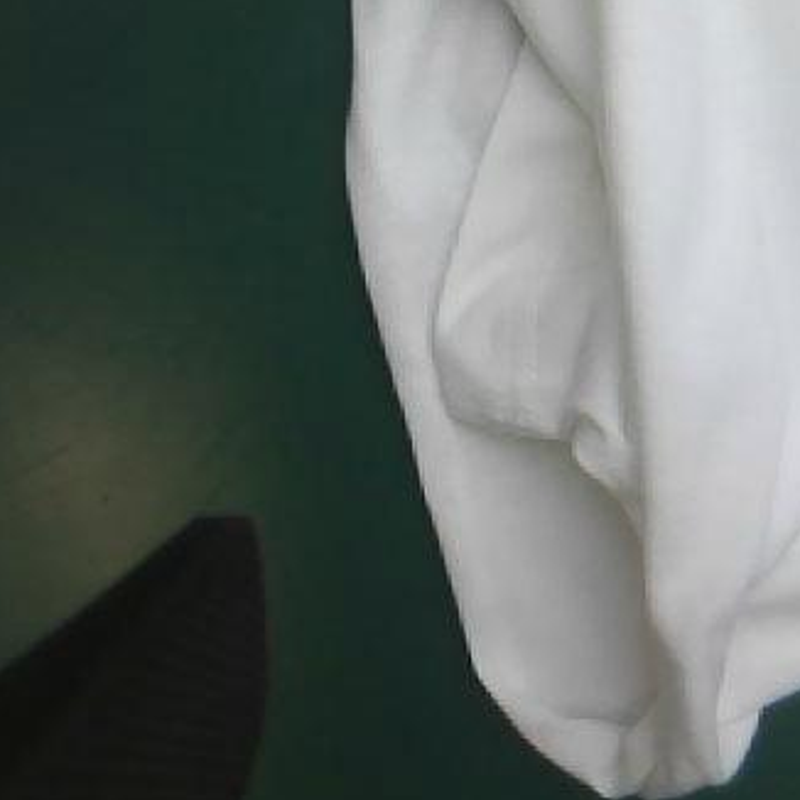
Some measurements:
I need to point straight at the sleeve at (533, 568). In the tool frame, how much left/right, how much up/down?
0.8 centimetres to the left and 8.5 centimetres down.
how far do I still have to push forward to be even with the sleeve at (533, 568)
Approx. 13.2 centimetres.
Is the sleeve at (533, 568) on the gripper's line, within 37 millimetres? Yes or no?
No.
